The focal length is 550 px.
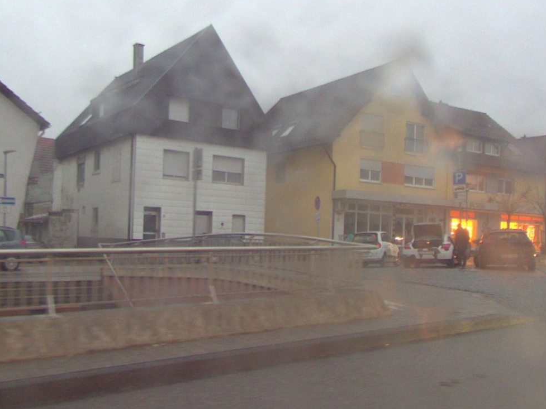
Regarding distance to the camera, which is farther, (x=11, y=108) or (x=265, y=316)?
(x=11, y=108)

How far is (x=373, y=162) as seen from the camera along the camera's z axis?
37211mm

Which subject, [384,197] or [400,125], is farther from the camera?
[400,125]

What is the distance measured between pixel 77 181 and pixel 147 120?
362 inches

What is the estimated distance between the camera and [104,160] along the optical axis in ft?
103

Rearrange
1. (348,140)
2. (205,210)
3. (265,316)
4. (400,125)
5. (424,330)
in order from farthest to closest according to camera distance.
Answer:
(400,125) → (348,140) → (205,210) → (424,330) → (265,316)

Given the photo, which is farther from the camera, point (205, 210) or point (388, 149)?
point (388, 149)

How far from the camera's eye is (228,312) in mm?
6578

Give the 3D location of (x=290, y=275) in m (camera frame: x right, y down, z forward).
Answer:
(0.28, 1.15, 9.29)

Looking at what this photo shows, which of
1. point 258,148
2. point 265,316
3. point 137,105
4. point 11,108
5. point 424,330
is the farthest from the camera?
point 258,148

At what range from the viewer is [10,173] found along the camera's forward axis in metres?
23.3

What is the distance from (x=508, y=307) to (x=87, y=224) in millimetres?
27917

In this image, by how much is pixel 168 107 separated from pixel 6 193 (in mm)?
10953

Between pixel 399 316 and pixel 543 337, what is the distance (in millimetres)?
1801

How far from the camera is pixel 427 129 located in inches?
1584

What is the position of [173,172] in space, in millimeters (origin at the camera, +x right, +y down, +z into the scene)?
(-5466, -1694, 29765)

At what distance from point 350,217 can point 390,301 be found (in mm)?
28113

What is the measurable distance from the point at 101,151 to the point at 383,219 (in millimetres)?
18986

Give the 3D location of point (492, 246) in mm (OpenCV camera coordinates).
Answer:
(7706, 1447, 20563)

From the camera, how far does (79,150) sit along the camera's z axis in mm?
34655

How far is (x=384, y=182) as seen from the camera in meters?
37.7

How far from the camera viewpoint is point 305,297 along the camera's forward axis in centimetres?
746

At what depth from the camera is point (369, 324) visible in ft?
24.4
